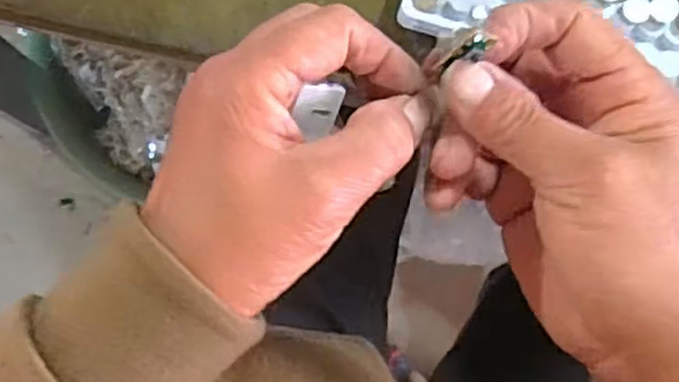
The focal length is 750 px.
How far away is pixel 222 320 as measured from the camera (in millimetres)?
229

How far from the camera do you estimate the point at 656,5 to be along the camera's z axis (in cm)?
33.6

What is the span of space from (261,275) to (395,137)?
62 millimetres

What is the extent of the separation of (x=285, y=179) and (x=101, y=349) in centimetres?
7.6

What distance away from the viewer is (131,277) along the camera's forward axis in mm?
225

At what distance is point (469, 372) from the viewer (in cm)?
57.6

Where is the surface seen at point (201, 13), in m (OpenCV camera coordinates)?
(-0.066, -0.083, 0.343)

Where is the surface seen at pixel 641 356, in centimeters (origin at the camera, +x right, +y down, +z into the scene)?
(9.3, 5.2, 24.9)

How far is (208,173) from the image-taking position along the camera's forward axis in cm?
23.0

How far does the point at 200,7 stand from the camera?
1.128 feet

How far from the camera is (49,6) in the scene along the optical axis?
348mm

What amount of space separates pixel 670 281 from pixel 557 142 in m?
0.05

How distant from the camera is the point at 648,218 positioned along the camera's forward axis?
23.6cm

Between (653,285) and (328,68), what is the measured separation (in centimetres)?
11.9

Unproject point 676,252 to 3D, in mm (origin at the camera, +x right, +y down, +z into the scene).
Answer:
(99, 18, 236)

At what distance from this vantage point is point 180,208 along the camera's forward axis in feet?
0.76
